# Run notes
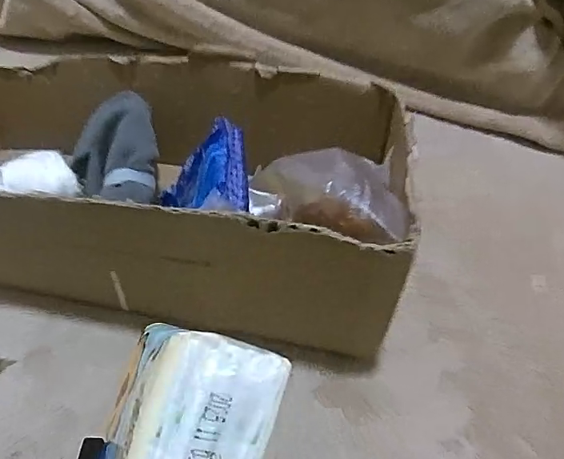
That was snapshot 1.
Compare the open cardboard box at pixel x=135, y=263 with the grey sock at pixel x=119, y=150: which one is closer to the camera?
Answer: the open cardboard box
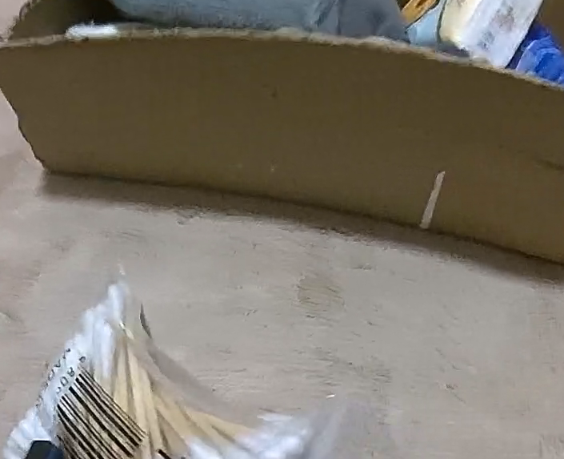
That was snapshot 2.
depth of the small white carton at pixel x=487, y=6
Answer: around 144 mm
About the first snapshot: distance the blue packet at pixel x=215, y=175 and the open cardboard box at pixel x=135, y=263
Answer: around 46 mm
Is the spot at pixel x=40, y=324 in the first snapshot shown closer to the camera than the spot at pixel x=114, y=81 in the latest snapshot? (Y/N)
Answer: N
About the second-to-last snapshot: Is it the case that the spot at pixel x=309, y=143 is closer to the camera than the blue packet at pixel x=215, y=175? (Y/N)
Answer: N
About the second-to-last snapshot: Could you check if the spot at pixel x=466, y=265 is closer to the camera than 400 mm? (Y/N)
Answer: Y
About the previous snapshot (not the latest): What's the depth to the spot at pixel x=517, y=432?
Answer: around 187 mm
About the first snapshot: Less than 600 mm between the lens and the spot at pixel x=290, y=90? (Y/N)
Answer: Y
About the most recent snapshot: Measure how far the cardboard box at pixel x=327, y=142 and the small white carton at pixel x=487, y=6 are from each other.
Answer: around 78 mm
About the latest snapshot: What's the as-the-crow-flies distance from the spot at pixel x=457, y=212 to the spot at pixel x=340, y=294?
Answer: around 46 mm
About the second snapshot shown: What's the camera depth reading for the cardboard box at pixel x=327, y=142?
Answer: around 139 mm
